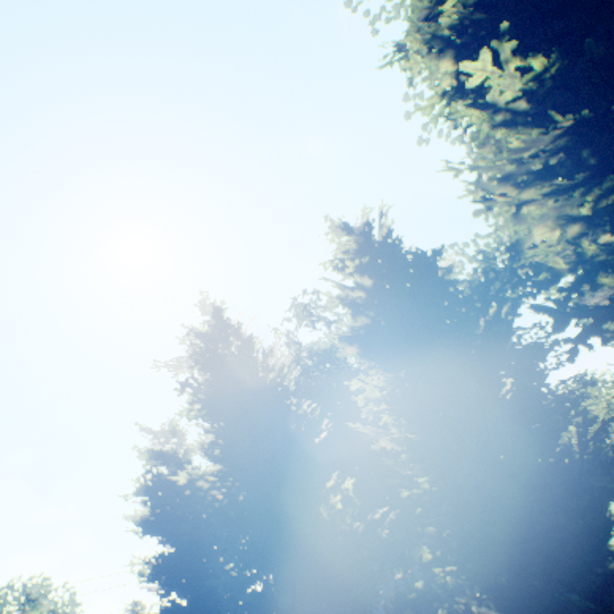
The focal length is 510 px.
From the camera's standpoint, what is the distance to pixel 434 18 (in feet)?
37.2

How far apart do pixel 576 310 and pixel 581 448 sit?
238 cm

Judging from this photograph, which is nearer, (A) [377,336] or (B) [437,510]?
(B) [437,510]

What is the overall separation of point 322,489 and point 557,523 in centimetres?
635

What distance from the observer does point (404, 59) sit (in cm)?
1323

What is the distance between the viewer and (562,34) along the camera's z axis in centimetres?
861

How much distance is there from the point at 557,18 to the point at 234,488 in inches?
448

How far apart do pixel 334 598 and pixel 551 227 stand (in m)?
9.36

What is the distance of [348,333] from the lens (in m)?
11.4

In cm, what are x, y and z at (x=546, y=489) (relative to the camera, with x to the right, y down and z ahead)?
(421, 326, 866)

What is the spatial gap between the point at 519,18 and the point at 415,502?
8.68 meters

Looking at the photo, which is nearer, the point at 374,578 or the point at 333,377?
the point at 374,578

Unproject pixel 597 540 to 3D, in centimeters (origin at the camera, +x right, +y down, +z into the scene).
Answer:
(460, 374, 771)

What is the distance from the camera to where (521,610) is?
25.8 ft

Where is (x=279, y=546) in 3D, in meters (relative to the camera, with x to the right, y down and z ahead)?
(-0.66, 5.66, 11.15)

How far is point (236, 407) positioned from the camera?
1359cm

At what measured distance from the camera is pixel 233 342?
1530 cm

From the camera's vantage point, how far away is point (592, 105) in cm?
856

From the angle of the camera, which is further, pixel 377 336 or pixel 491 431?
pixel 377 336

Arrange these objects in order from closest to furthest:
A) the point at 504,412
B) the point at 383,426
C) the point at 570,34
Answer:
the point at 504,412 → the point at 570,34 → the point at 383,426

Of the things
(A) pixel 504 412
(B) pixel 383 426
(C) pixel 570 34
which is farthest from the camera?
(B) pixel 383 426

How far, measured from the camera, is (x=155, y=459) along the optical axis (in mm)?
15829

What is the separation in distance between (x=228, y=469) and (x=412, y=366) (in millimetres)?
6181
